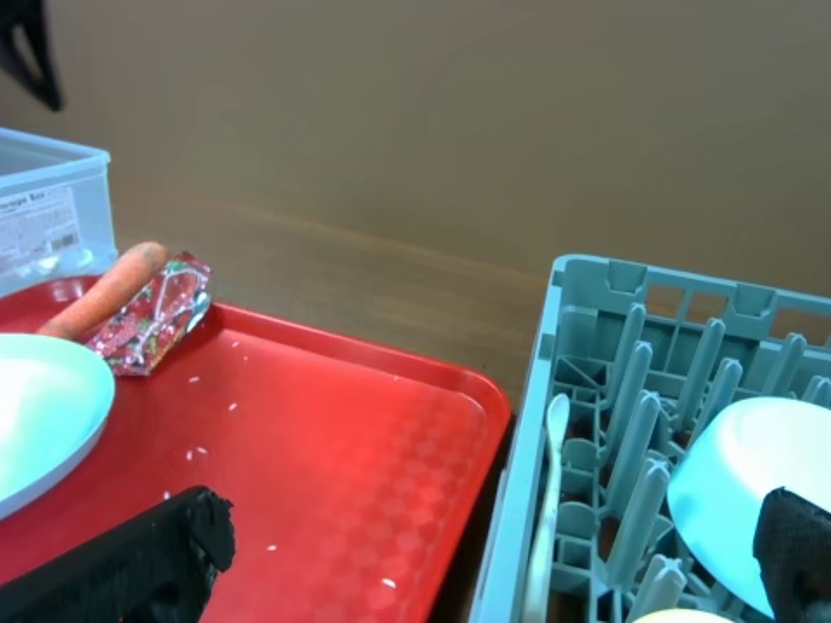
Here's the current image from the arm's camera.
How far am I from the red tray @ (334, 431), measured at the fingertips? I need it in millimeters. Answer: approx. 293 mm
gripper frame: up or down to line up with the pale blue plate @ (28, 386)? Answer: down
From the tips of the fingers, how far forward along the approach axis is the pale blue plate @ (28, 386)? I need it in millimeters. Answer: approx. 227 mm
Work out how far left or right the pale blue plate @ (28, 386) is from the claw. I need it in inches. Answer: left by 11.6 in
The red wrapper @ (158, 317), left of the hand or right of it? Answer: left
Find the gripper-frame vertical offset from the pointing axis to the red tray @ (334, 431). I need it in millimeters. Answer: down by 153 mm
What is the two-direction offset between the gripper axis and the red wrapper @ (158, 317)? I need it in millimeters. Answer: left by 258 mm, then down by 113 mm
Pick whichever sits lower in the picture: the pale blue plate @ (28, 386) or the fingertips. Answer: the fingertips
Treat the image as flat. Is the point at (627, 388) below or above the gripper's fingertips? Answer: above
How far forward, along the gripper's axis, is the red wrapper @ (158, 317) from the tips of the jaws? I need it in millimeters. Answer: approx. 316 mm
